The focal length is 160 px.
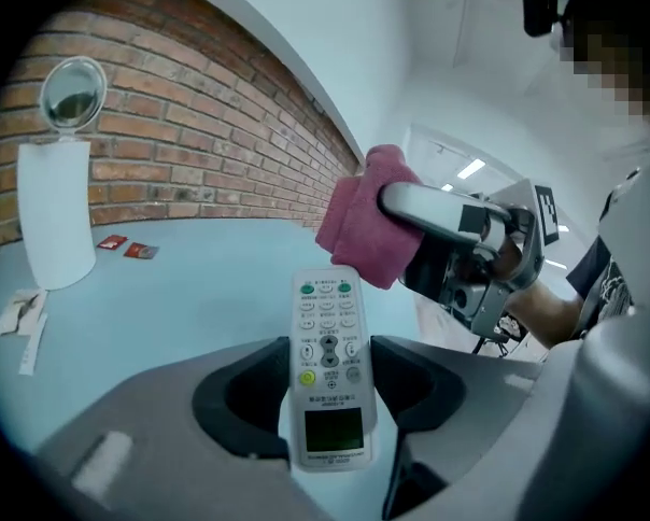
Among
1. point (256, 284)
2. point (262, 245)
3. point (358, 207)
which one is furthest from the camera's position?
point (262, 245)

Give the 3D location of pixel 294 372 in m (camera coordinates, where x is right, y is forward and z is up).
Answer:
(-0.017, 0.077, -0.061)

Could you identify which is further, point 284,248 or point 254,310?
point 284,248

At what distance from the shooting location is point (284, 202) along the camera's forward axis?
895 millimetres

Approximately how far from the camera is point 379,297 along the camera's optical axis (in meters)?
0.510

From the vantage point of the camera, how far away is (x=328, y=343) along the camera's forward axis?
83 mm

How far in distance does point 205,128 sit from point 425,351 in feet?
2.258

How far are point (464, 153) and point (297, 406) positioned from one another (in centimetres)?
273.6

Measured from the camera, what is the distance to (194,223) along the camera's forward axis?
457 mm

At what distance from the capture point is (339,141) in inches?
40.88

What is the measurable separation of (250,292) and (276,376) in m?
0.267

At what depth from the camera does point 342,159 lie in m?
1.224

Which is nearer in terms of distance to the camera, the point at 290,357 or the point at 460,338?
the point at 290,357

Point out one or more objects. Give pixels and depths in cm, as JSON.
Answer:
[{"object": "white remote control", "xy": [327, 310], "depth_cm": 9.2}, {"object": "cloth", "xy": [366, 230], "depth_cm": 10.3}]

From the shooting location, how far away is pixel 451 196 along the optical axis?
0.082 meters

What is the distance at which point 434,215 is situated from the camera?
8.5cm

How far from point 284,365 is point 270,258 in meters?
0.414

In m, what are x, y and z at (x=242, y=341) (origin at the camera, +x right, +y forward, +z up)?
(-0.119, 0.207, -0.118)
